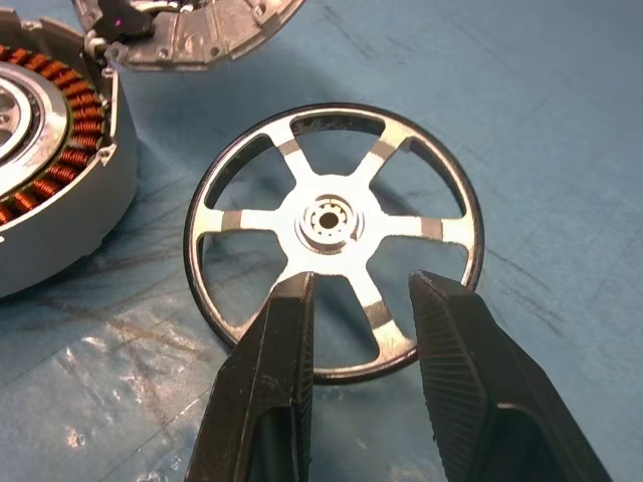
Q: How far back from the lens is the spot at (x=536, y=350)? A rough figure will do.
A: about 14cm
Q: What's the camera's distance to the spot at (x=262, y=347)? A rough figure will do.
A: about 7cm
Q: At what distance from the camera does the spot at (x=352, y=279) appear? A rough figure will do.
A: about 11cm
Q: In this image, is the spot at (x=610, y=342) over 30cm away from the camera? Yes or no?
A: no
